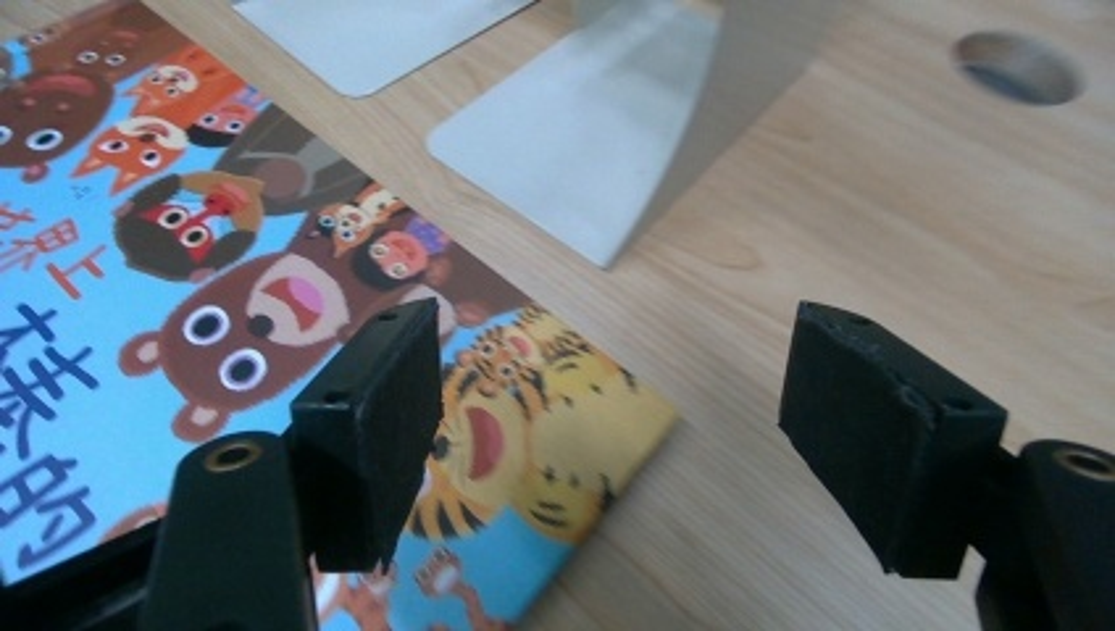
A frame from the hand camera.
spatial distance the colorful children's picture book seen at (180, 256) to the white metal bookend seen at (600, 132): 14 cm
